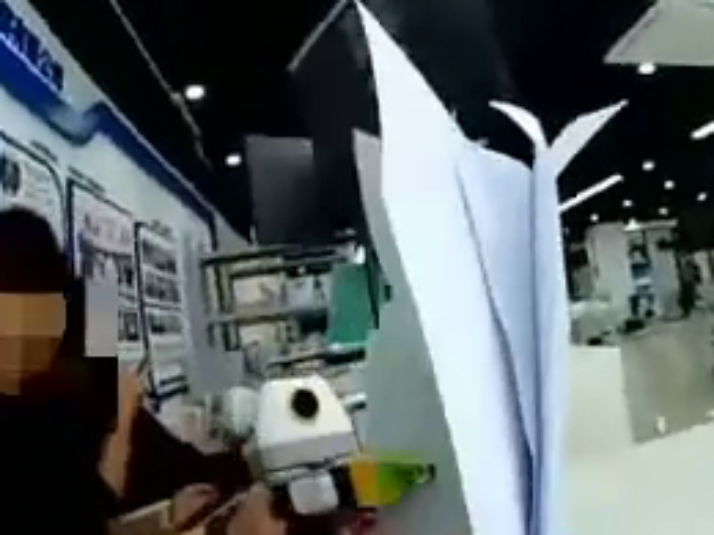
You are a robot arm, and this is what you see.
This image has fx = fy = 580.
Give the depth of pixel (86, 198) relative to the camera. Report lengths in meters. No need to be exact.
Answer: 2.93m
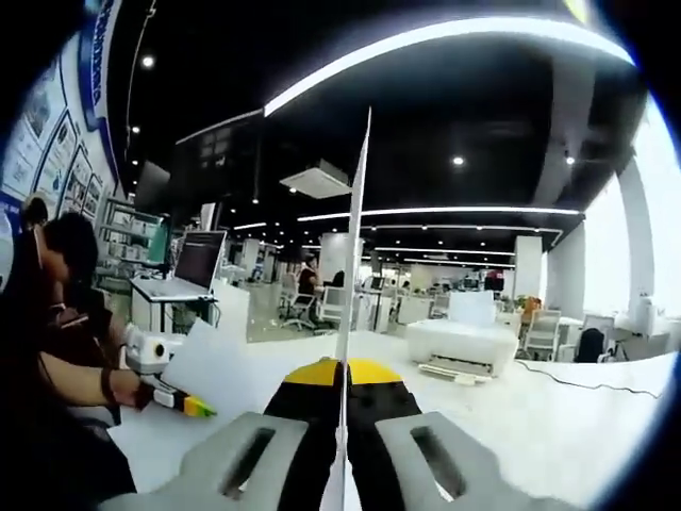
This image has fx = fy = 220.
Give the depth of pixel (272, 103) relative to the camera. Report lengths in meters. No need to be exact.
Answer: 1.73m
